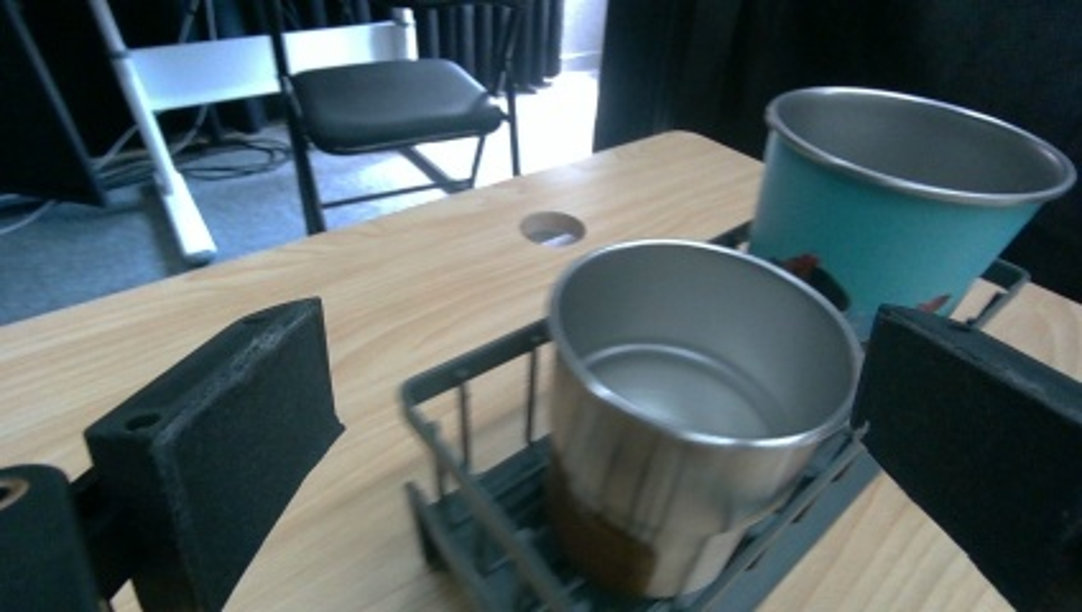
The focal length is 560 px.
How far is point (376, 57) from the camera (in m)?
1.69
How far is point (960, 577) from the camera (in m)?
0.23
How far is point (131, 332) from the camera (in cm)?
31.0
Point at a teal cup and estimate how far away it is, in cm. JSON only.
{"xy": [858, 223], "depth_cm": 15.7}
